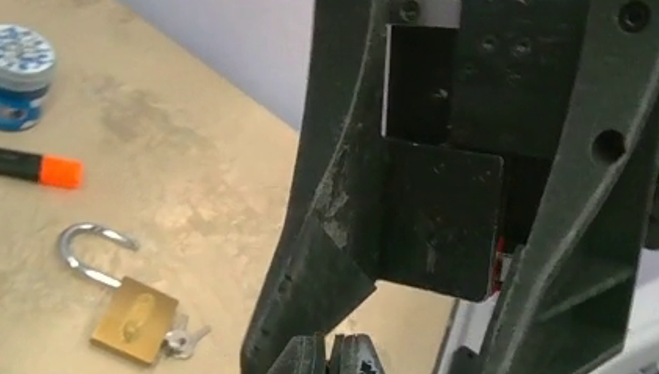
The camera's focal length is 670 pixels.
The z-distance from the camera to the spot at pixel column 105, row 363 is fifty-two centimetres.
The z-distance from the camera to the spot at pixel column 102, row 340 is fifty-two centimetres.
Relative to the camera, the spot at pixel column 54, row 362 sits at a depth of fifty centimetres.
